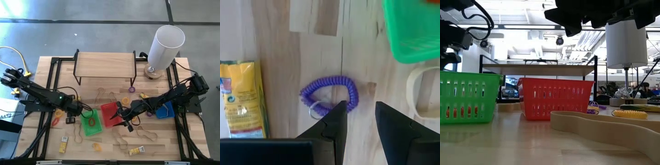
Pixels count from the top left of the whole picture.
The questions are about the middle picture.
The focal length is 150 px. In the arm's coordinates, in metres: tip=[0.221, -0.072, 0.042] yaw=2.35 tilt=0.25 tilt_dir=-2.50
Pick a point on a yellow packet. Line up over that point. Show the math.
Yellow packet: at (240, 101)
Where the gripper would land: (356, 99)
Error right in the picture: about -0.101 m
Error up in the picture: about 0.003 m
Picture right, in the arm's axes = (cos(yaw), sin(yaw)) = (cos(2.35), sin(2.35)) = (-0.703, 0.711)
Picture up, in the arm's axes = (-sin(yaw), cos(yaw)) = (-0.711, -0.703)
Move = error right * picture right + error up * picture up = -0.101 * (-0.703, 0.711) + 0.003 * (-0.711, -0.703) = (0.069, -0.074) m
Goal = tip + move = (0.221, -0.072) + (0.069, -0.074) = (0.290, -0.146) m
Distance to move = sqrt(0.069^2 + (-0.074)^2) = 0.101 m
Lined up to begin with (within 0.02 m)? 0.101 >= 0.02, so no
